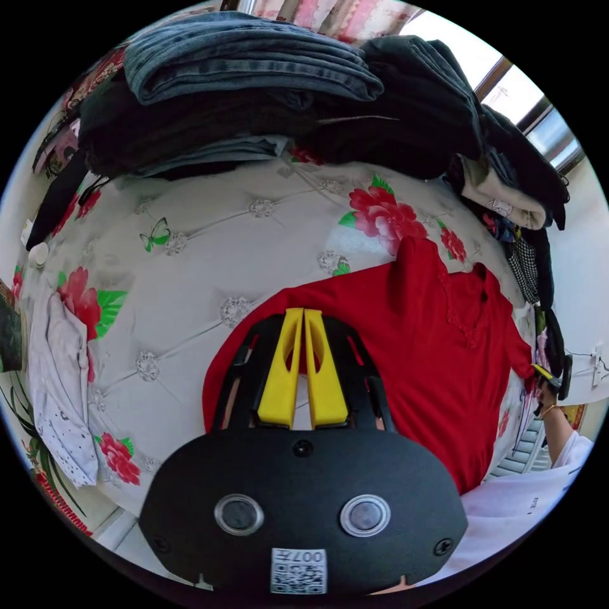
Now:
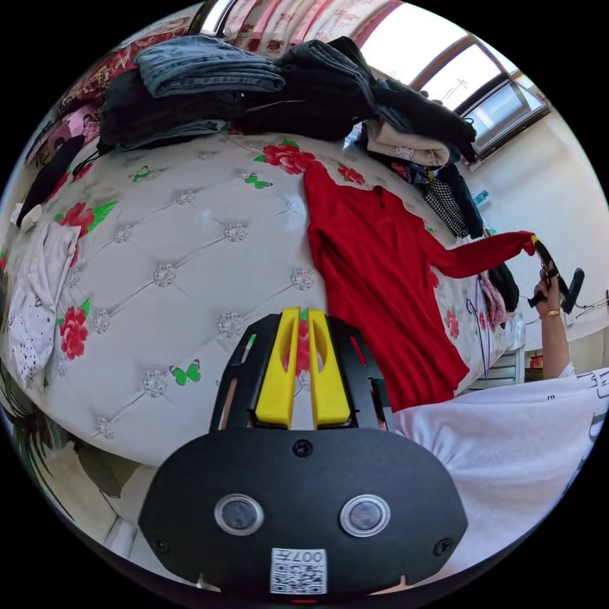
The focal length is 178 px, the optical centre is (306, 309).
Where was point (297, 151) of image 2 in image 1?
[393, 204]
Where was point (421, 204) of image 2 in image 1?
[505, 270]
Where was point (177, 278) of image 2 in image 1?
hidden
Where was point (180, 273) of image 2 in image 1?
hidden
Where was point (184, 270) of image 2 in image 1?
hidden
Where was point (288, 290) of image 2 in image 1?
hidden
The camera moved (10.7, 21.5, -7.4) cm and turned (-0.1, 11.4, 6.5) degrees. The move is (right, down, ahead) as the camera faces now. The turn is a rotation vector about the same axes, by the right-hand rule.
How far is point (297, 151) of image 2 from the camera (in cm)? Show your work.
In image 1: (393, 204)
Lens distortion: too large to triangulate
Depth by eye ≈ 37.5 cm
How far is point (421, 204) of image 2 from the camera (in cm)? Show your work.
In image 1: (505, 270)
Lens distortion: too large to triangulate
Depth by eye ≈ 55.0 cm
